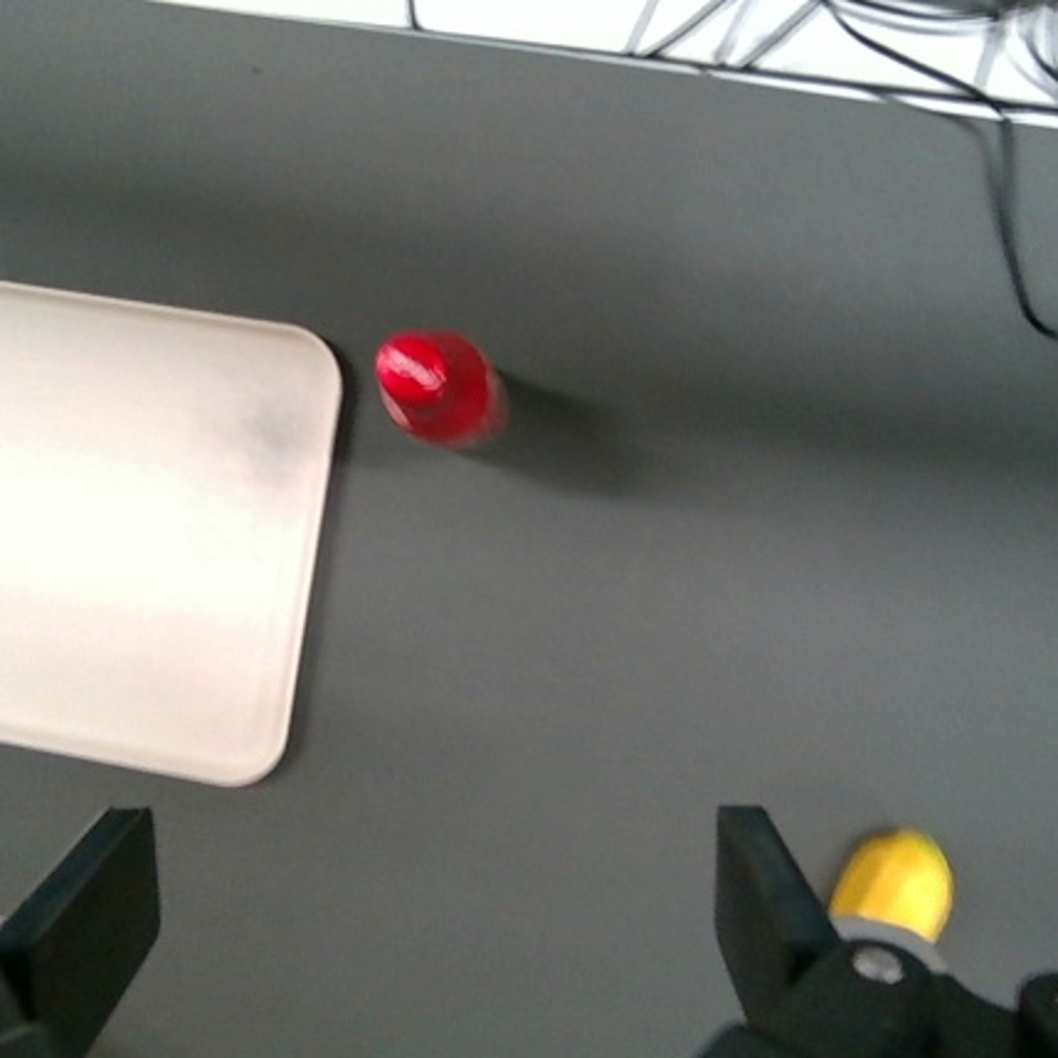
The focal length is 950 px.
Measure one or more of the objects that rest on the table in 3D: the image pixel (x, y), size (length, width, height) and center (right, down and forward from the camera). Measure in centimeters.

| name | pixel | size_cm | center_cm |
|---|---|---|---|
| red bottle | [435, 385] | [4.5, 4.3, 18.1] | [-3.5, -6.0, 45.6] |

